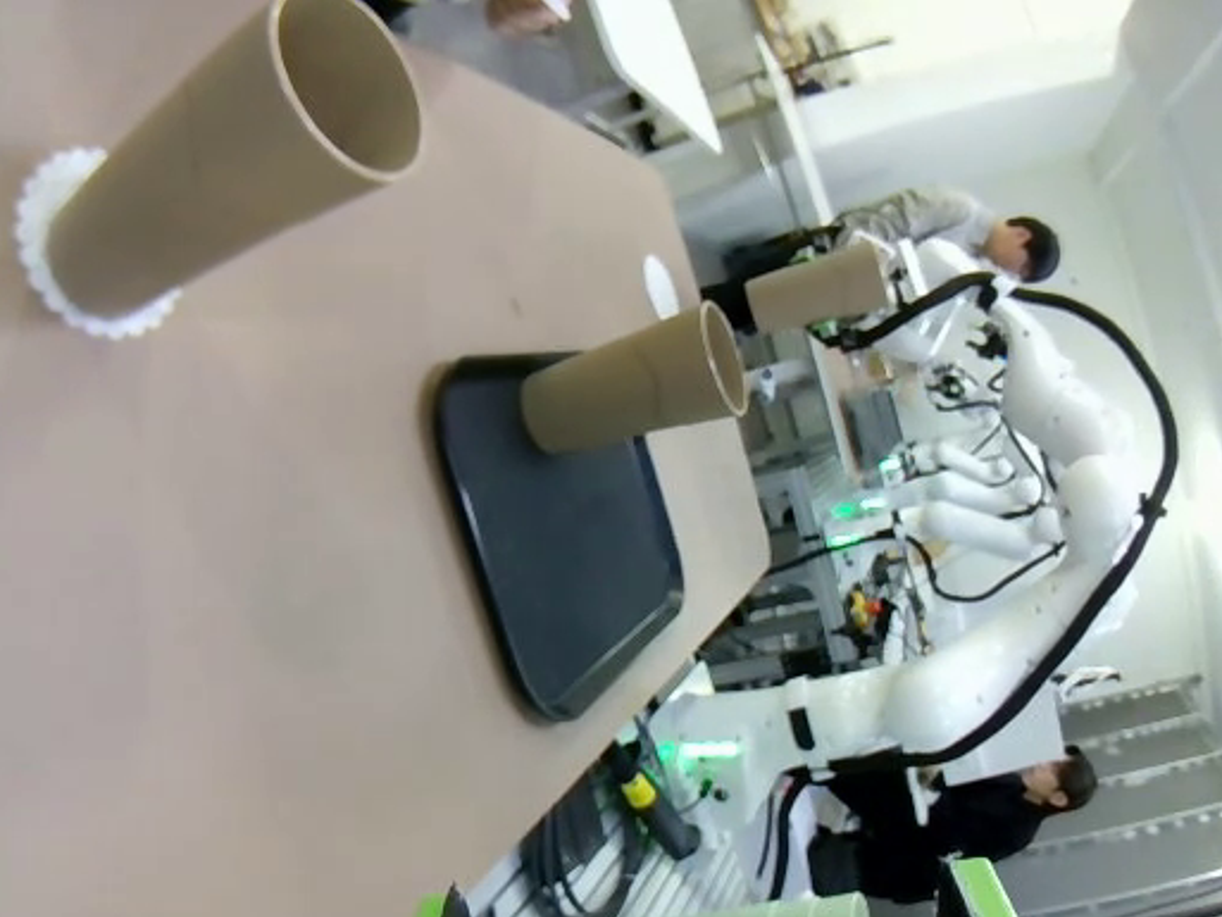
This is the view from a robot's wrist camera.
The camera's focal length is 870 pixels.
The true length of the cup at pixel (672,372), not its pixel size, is 17.0 cm.
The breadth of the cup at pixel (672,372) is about 7.2 cm.
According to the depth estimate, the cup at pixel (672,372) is 59.4 cm from the camera.
